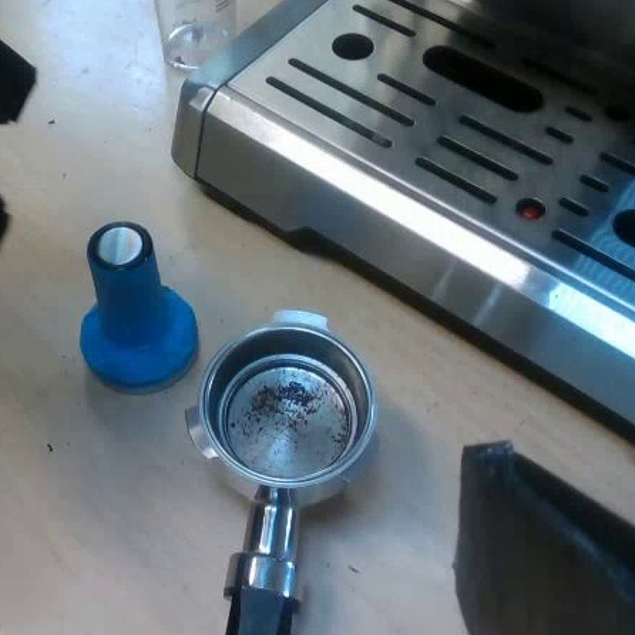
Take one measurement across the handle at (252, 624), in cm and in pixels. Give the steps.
Actual size ≈ 2.0 cm
Opposite edges: (228, 621), (289, 630)
Apparent size = sqrt((289 - 228)^2 + (630 - 621)^2) = 62 px
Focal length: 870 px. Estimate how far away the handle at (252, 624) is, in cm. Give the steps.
Depth = focal length * actual size / apparent size = 870 * 2.0 / 62 = 28.1 cm
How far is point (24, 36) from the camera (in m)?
0.510
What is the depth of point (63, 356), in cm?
38.4
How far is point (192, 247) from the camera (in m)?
0.414
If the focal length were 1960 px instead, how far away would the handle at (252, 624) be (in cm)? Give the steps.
Depth = focal length * actual size / apparent size = 1960 * 2.0 / 62 = 63.2 cm
